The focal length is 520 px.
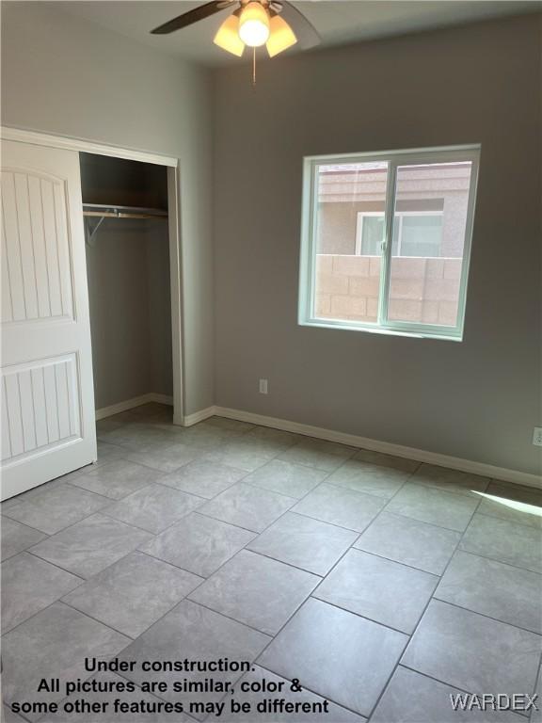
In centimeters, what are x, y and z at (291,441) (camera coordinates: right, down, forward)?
(16, 62, 406)

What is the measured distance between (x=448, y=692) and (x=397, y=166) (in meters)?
3.04

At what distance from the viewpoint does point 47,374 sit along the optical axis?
3217 millimetres

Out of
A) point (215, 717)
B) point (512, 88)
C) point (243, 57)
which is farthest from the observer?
point (243, 57)

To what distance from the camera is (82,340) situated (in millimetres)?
3396

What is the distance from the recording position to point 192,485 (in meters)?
3.32

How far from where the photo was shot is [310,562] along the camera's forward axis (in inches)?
101

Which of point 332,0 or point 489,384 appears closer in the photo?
point 332,0

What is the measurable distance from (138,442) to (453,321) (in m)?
2.44

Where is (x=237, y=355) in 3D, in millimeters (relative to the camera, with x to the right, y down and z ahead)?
(-282, -52, 4434)

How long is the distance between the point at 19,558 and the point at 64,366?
3.98 feet

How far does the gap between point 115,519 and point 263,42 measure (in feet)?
7.97

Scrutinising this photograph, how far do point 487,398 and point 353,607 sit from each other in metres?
1.76

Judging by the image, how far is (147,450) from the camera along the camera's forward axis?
384cm

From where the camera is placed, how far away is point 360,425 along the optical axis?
3965 millimetres

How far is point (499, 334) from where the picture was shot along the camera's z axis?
10.9 feet

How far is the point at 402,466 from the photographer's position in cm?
365

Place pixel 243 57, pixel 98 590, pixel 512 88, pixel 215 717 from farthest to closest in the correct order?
pixel 243 57 → pixel 512 88 → pixel 98 590 → pixel 215 717

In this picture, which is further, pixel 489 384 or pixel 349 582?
pixel 489 384

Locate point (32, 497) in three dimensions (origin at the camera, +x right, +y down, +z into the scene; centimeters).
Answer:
(-142, 81, 312)

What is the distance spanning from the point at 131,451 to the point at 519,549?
2576 millimetres

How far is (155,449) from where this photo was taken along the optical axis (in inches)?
152

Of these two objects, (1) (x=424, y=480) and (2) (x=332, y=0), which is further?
(1) (x=424, y=480)
